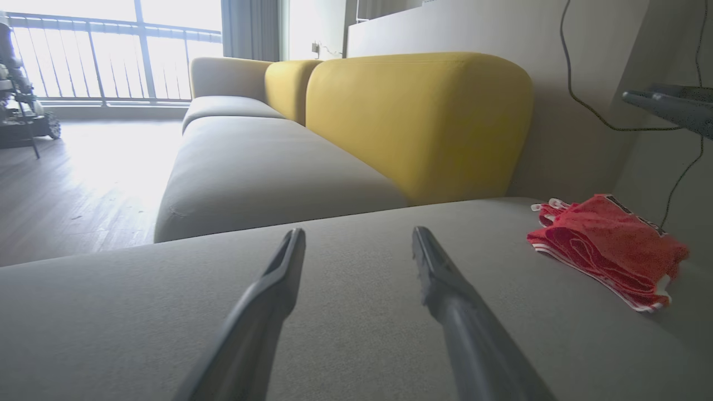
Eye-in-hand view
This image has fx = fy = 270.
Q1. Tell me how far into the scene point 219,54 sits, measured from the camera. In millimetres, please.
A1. approximately 2966 mm

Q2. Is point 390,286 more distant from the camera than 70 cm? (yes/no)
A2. no

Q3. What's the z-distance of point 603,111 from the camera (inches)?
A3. approximately 23.2 in

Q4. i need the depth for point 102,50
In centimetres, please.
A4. approximately 251.7 cm

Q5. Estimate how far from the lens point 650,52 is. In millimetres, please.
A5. approximately 534 mm

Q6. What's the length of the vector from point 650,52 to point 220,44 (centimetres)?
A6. approximately 345.5 cm

